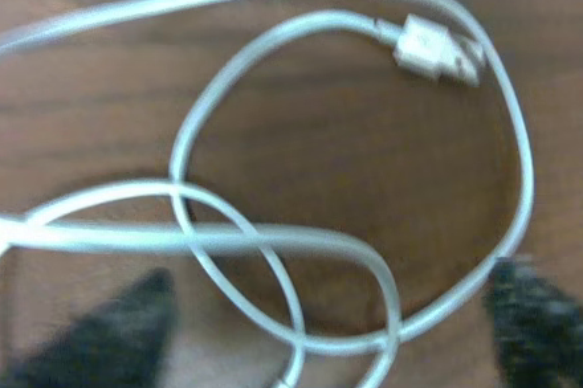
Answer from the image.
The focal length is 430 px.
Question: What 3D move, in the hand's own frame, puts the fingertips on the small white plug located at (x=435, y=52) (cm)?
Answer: The hand-frame displacement from the fingertips to the small white plug located at (x=435, y=52) is 3.6 centimeters right, 4.4 centimeters up and 6.7 centimeters forward.

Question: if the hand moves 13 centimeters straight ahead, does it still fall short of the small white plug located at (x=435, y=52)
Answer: no

